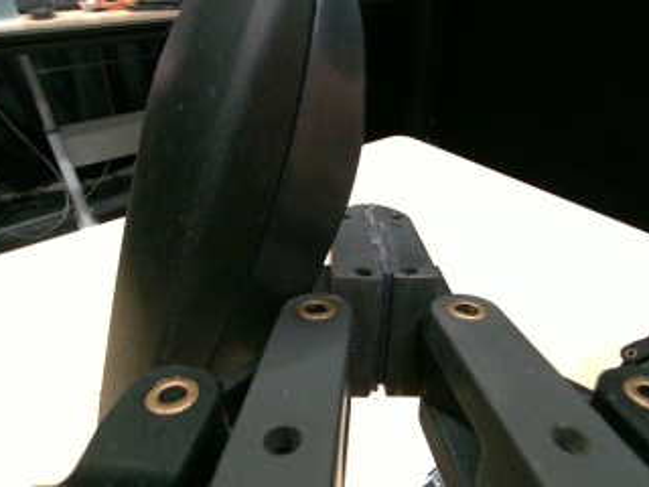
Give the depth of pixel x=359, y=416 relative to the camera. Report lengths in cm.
It's 27.6 centimetres away.
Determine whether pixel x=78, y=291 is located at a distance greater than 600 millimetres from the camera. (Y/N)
N
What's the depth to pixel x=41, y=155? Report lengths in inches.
Estimated at 66.3 inches.
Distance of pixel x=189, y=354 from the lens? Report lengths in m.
About 0.084 metres.
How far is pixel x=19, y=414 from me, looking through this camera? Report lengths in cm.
I'd say 28.8 centimetres.
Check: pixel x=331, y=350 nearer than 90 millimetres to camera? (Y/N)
Y
